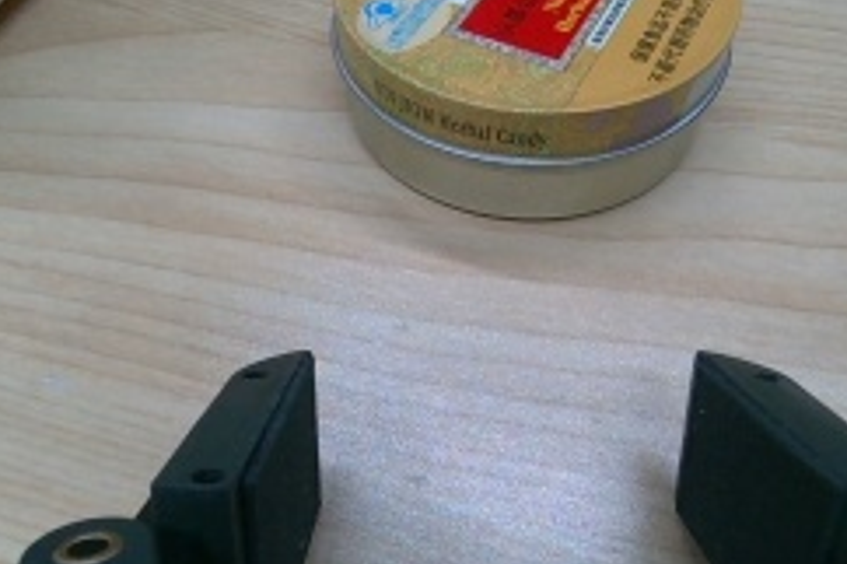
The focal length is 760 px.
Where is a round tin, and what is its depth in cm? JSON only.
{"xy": [537, 75], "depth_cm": 11.7}
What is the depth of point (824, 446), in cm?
7.2
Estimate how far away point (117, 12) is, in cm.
16.3
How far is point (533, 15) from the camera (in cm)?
12.4
